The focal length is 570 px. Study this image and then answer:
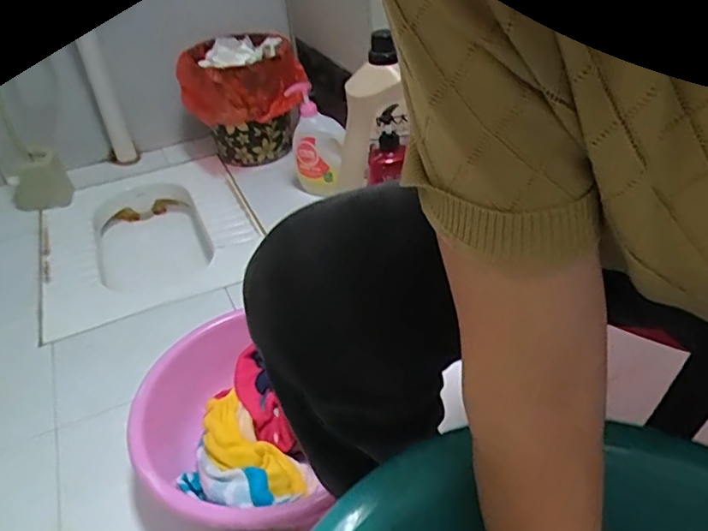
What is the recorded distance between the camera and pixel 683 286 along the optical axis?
26.1cm

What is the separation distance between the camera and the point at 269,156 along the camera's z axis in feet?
4.624

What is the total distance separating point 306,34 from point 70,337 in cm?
89.9

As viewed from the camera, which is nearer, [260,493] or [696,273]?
[696,273]

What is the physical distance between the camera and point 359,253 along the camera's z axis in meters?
0.364

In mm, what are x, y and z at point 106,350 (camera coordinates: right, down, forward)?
(-407, 140, 937)

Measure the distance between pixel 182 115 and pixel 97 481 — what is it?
1.072 m

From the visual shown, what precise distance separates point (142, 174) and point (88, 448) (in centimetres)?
85.6

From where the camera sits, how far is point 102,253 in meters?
1.168

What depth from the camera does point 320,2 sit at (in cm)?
140.4

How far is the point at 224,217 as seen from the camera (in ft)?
4.111

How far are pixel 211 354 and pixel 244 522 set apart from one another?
0.817 ft

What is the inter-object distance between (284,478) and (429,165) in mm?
511

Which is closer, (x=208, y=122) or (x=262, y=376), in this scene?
(x=262, y=376)

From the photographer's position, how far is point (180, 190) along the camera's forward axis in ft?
4.742

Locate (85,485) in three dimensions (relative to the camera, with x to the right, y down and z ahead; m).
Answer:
(-0.341, 0.278, 0.723)

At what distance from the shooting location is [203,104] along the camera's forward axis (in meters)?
1.248

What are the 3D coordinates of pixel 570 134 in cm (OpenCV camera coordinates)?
(8.0, -4.8, 21.0)

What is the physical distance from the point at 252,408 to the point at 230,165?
798 mm

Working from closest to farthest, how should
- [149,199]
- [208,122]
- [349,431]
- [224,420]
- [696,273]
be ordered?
[696,273], [349,431], [224,420], [208,122], [149,199]

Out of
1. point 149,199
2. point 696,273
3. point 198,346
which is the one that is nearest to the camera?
point 696,273

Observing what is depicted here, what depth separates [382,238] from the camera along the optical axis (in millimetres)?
371

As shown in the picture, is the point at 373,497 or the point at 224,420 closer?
the point at 373,497
